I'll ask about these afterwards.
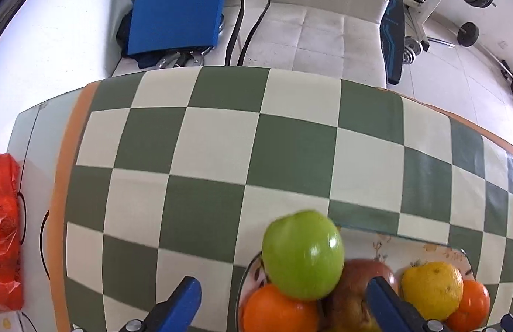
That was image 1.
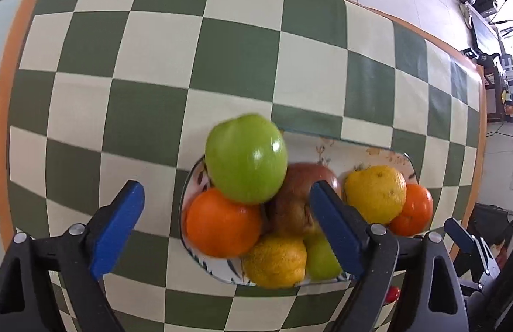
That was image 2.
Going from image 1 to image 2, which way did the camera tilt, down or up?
Down
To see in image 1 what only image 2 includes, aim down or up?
Down
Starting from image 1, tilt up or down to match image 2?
Down
